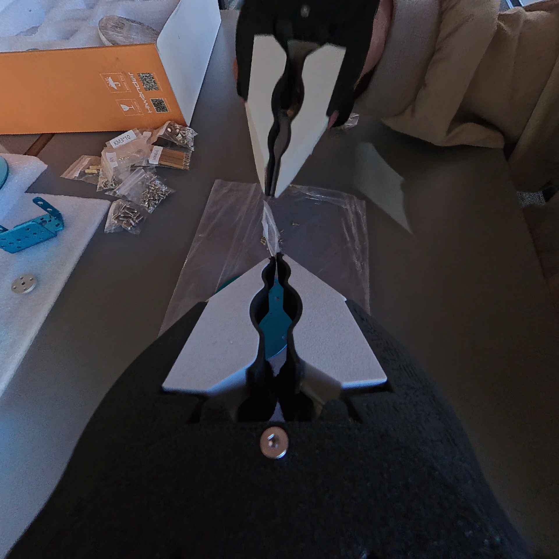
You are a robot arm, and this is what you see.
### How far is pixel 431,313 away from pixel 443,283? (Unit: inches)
1.3 inches

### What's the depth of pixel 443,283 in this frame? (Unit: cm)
21.2 centimetres

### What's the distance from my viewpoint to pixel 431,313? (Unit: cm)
20.1 centimetres

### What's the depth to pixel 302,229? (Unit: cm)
24.3 centimetres

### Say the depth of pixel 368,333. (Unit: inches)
3.2 inches

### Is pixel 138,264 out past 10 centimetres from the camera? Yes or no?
yes

